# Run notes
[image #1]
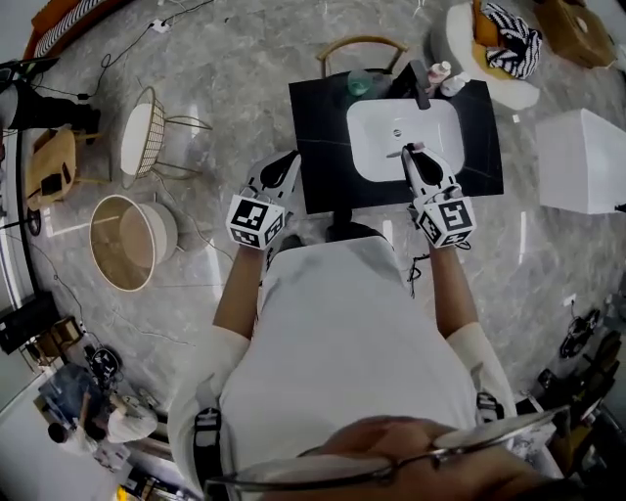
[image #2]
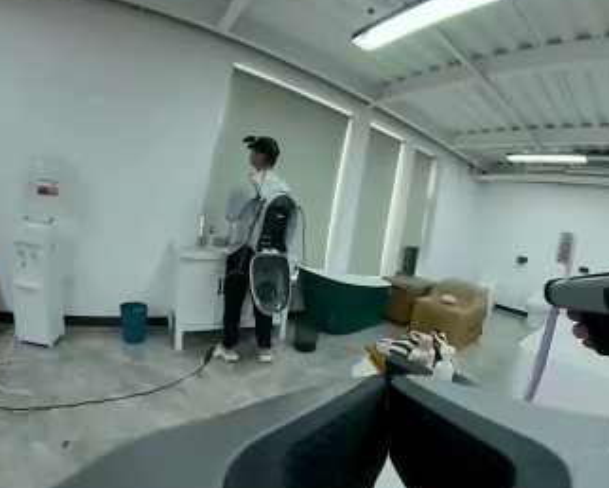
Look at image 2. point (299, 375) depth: 2.07 m.
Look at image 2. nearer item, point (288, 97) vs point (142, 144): Point (142, 144).
